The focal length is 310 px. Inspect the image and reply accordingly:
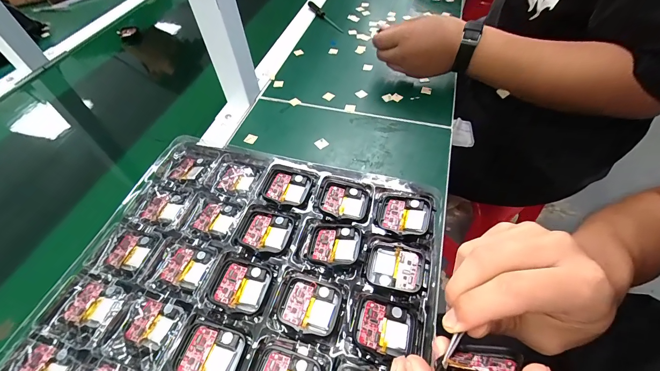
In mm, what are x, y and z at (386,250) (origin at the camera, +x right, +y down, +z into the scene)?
(46, 53, 254)

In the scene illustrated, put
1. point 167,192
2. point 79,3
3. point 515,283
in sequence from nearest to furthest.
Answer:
point 515,283 → point 167,192 → point 79,3

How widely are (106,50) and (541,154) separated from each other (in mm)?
1355

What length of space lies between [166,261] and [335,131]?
10.53 inches

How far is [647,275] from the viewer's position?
30.2cm

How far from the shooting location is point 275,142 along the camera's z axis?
1.413ft

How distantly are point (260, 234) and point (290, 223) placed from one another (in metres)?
0.03

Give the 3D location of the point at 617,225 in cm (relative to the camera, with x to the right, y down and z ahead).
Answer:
(27.5, 3.8, 29.5)

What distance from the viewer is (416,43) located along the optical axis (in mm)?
420

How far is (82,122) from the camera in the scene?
26.30 inches

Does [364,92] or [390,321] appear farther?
[364,92]

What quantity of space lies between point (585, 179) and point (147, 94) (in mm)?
1428

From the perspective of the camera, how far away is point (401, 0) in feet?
2.35

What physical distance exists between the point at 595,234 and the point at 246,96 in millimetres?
446

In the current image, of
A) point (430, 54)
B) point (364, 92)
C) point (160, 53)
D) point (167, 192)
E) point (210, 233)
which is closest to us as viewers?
point (210, 233)

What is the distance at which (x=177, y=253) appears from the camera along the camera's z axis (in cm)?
26.9

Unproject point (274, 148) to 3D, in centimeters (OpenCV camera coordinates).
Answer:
(-7.7, -5.2, 42.9)

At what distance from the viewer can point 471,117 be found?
61.3cm

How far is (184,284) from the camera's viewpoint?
0.842 ft

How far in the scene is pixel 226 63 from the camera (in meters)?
0.42

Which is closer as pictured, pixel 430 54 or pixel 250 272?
pixel 250 272

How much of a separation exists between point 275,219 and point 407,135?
0.24 meters
